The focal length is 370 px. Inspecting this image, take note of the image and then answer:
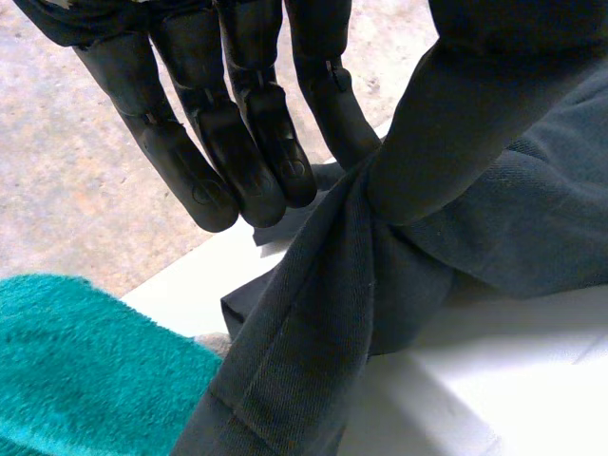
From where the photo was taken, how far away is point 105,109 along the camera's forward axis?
53.8cm

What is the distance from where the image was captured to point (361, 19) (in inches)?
25.22

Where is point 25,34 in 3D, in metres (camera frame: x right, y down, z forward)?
(-0.365, -0.257, 0.484)

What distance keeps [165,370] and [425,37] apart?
0.734 meters

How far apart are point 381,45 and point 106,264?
0.598 metres

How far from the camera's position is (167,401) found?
0.195 meters

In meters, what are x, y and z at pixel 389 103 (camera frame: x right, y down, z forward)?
(0.157, -0.240, 0.695)

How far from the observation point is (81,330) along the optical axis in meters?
0.200

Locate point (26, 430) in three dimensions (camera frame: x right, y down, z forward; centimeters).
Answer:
(-12.7, 9.1, 16.8)

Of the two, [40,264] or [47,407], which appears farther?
[40,264]

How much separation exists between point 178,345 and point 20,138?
1.531ft

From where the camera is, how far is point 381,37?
66.4cm

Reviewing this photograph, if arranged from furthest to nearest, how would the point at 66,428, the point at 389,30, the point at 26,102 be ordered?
the point at 389,30
the point at 26,102
the point at 66,428

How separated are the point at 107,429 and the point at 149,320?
0.192 feet

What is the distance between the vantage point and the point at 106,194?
0.561m

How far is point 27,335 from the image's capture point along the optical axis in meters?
0.189

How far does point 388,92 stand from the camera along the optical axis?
0.691 m

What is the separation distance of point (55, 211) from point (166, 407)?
1.528ft

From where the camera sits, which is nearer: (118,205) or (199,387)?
(199,387)

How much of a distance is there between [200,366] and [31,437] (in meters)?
0.080

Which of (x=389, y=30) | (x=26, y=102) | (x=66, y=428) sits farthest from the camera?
(x=389, y=30)

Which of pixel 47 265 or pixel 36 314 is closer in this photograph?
pixel 36 314

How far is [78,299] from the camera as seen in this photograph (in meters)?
0.216
